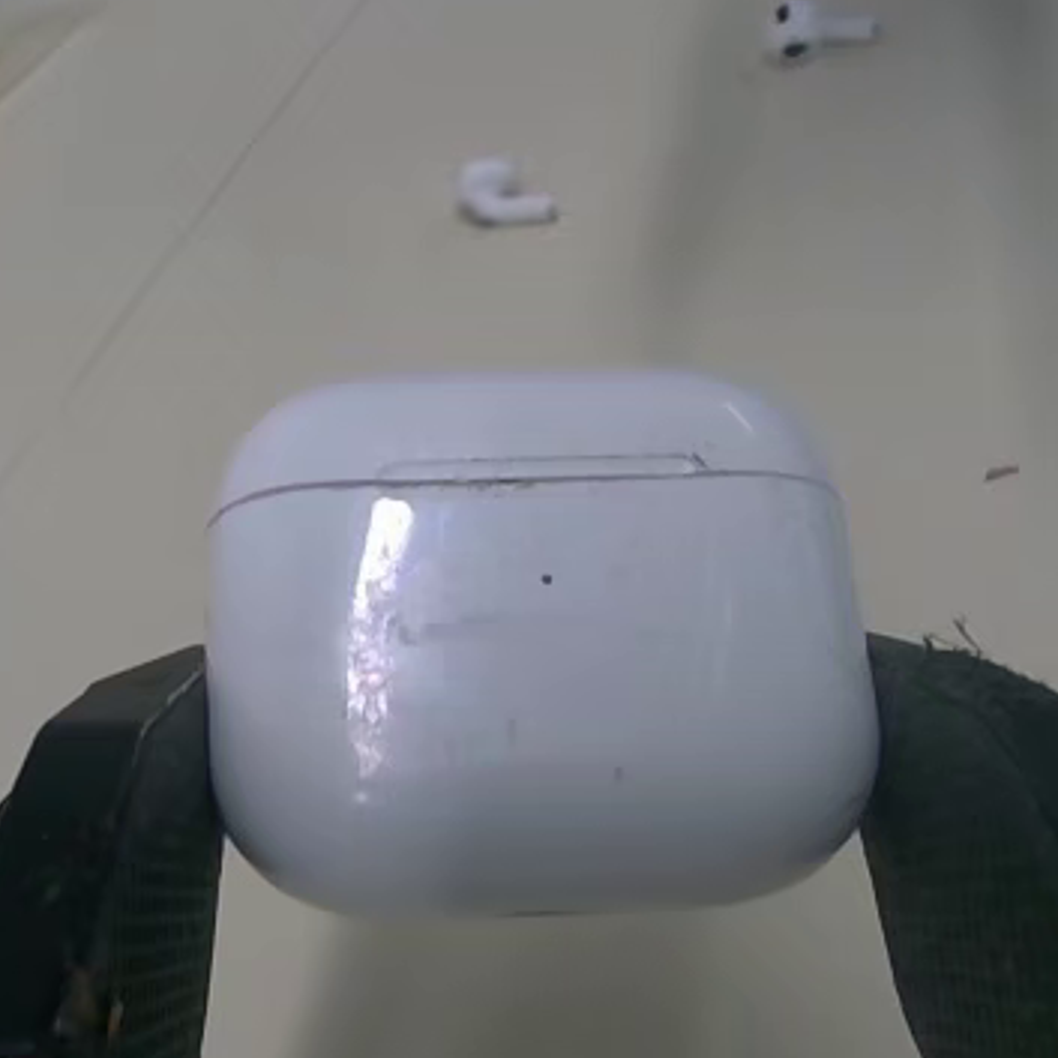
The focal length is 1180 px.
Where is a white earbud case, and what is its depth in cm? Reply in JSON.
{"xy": [540, 663], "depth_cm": 8.2}
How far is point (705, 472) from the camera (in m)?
0.089
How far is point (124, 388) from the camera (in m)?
0.308
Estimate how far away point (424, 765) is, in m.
0.080
